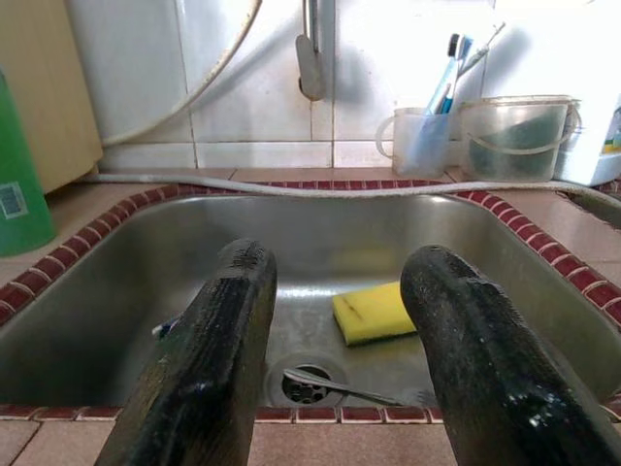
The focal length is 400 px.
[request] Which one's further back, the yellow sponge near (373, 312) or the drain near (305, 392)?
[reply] It's the yellow sponge.
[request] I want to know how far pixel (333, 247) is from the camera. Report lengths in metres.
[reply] It's 0.495 metres away.
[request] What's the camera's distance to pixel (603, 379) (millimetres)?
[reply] Its depth is about 240 millimetres.
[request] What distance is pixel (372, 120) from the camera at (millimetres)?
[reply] The depth is 524 millimetres.
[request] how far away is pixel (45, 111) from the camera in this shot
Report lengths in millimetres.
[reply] Roughly 391 millimetres from the viewpoint.
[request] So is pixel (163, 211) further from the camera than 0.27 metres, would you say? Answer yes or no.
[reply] Yes
